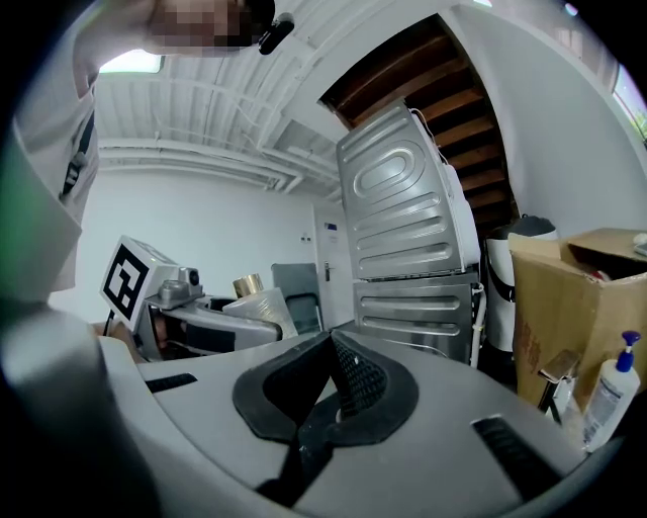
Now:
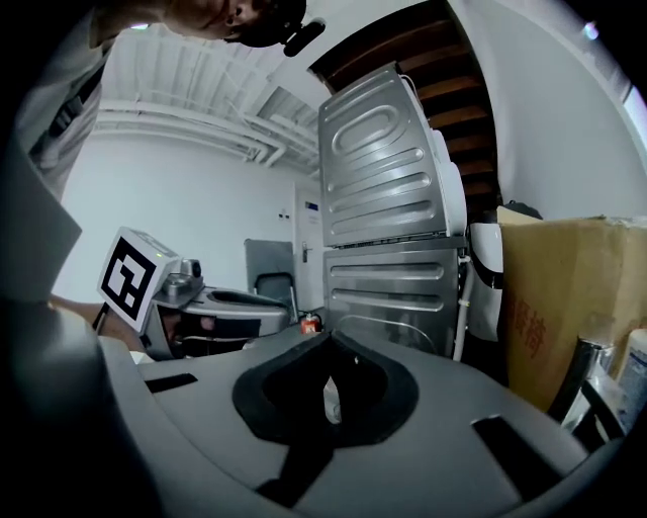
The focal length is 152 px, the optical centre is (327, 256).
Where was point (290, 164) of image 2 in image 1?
[307, 188]
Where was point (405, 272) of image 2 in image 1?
[427, 304]
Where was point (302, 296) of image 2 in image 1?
[327, 315]
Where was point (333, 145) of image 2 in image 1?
[354, 186]
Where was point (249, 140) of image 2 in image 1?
[267, 170]
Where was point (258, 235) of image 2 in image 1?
[283, 259]
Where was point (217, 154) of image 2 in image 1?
[239, 185]
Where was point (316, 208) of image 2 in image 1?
[336, 229]
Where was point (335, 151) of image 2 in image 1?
[357, 192]
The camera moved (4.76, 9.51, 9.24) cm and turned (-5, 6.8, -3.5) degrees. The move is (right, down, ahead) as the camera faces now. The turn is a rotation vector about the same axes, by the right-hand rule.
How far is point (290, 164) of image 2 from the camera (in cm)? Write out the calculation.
Same point in image 1: (307, 188)
Lens distortion: too large to triangulate
Depth: about 228.4 cm
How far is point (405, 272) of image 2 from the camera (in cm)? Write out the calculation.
Same point in image 1: (427, 304)
Lens distortion: too large to triangulate
Depth: about 42.3 cm
